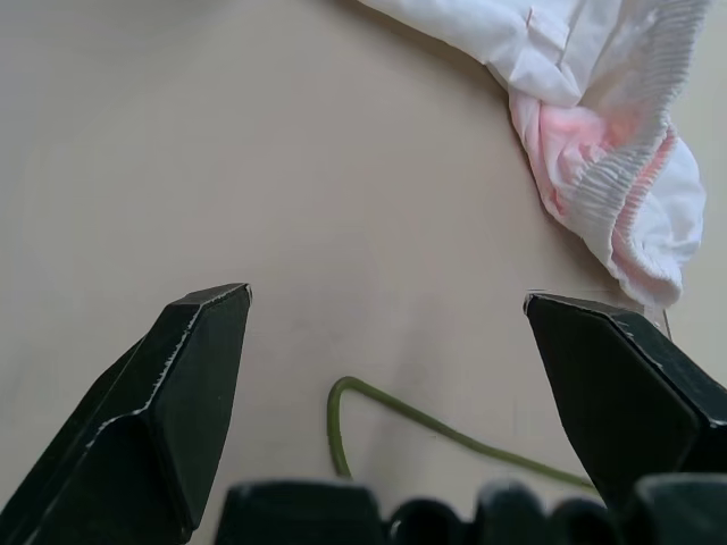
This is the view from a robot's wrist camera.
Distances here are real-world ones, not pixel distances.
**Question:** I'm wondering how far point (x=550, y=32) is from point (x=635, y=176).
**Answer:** 86 millimeters.

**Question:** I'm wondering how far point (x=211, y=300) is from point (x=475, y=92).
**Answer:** 218 millimeters.

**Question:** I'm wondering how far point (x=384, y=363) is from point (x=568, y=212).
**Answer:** 139 millimeters.

